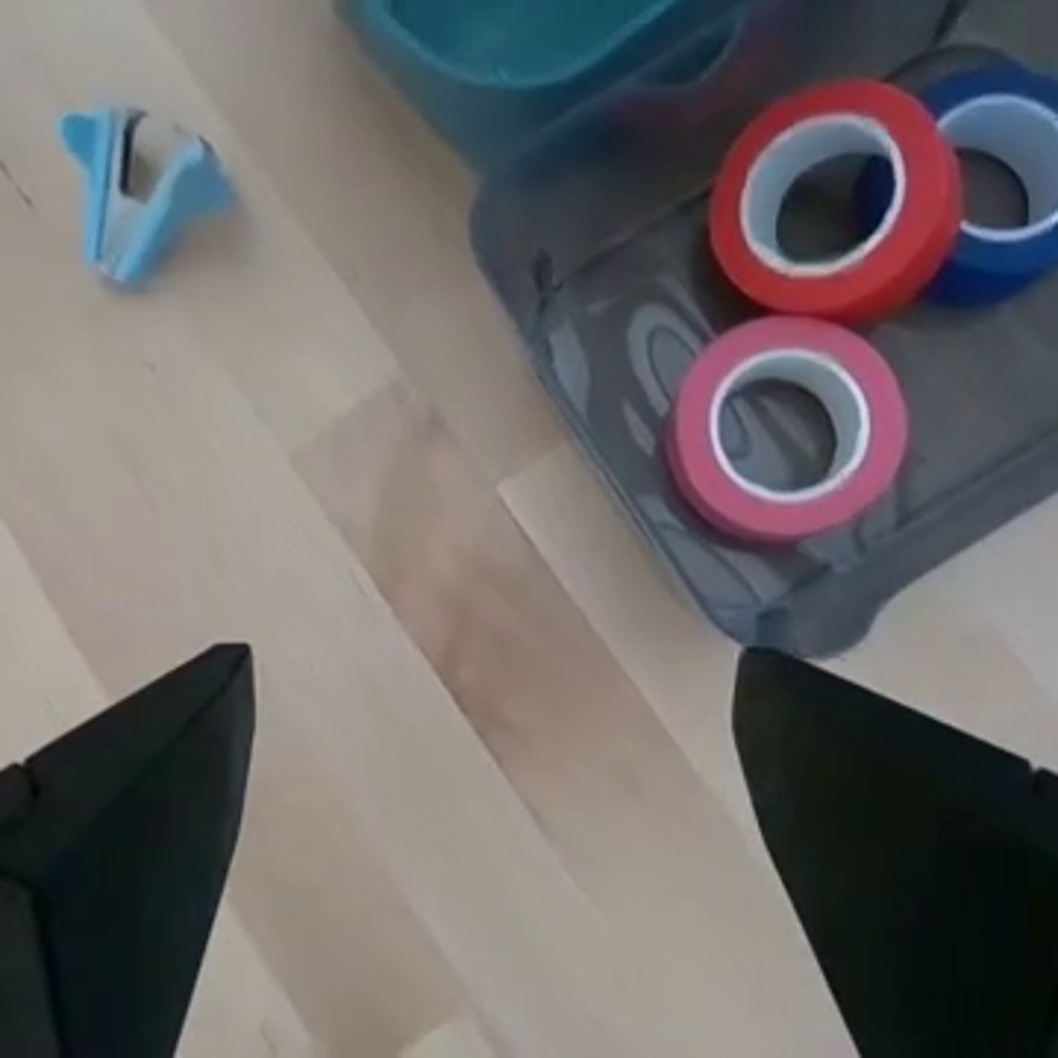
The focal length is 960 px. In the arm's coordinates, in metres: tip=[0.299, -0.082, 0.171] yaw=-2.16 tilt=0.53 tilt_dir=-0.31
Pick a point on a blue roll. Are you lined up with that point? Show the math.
Blue roll: pixel (1015, 116)
Going straight down, the gripper lands at: (548, 674)
Error right in the picture ≈ 0.133 m
Error up in the picture ≈ 0.157 m
Picture right, in the arm's axes = (cos(yaw), sin(yaw)) = (cos(-2.16), sin(-2.16)) = (-0.556, -0.831)
Picture up, in the arm's axes = (-sin(yaw), cos(yaw)) = (0.831, -0.556)
Move = error right × picture right + error up × picture up = 0.133 × (-0.556, -0.831) + 0.157 × (0.831, -0.556) = (0.057, -0.198) m
Target = tip + move = (0.299, -0.082) + (0.057, -0.198) = (0.356, -0.280) m
Length of the move = √(0.057² + (-0.198)²) = 0.206 m
Lined up (within 0.02 m)? 0.206 ≥ 0.02, so no
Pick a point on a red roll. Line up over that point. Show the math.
Red roll: pixel (839, 119)
Going straight down, the gripper lands at: (548, 674)
Error right in the picture ≈ 0.082 m
Error up in the picture ≈ 0.150 m
Picture right, in the arm's axes = (cos(yaw), sin(yaw)) = (cos(-2.16), sin(-2.16)) = (-0.556, -0.831)
Picture up, in the arm's axes = (-sin(yaw), cos(yaw)) = (0.831, -0.556)
Move = error right × picture right + error up × picture up = 0.082 × (-0.556, -0.831) + 0.150 × (0.831, -0.556) = (0.079, -0.152) m
Target = tip + move = (0.299, -0.082) + (0.079, -0.152) = (0.378, -0.234) m
Length of the move = √(0.079² + (-0.152)²) = 0.171 m
Already lined up (within 0.02 m)? 0.171 ≥ 0.02, so no
